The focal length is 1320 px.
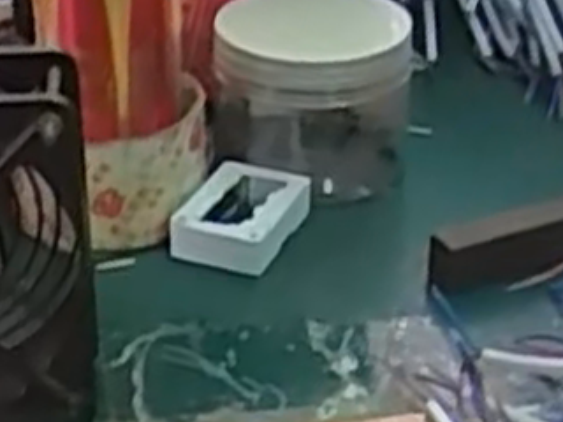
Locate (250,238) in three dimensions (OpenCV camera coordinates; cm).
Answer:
(-1.2, 1.1, 50.9)

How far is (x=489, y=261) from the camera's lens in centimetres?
49.2

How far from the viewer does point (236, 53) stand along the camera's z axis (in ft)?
1.757

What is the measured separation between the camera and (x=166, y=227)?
52.8 centimetres

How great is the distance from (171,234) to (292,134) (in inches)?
4.06

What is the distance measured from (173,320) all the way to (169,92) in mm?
102

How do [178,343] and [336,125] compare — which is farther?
[336,125]

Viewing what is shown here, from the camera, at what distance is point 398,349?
47.0 centimetres

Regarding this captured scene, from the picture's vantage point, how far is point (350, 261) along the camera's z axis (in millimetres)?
526

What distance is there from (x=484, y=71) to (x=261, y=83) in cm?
17.3

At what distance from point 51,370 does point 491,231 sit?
0.181 meters

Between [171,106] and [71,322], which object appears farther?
[171,106]

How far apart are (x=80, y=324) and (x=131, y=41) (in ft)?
0.439

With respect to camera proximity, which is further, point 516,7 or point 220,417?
point 516,7

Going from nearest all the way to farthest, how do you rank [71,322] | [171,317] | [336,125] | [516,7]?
[71,322]
[171,317]
[336,125]
[516,7]

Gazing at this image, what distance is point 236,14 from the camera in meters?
0.561

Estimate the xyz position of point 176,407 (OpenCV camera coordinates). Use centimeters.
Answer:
(-3.6, 6.7, 44.9)

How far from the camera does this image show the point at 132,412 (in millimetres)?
446

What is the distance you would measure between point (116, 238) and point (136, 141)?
4.5cm

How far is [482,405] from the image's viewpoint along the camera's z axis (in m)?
0.425

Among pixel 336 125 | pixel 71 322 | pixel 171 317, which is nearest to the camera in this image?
pixel 71 322

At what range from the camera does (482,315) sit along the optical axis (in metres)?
0.486

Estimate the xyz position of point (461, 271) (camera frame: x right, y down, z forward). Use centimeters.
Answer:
(6.7, 2.3, 49.4)
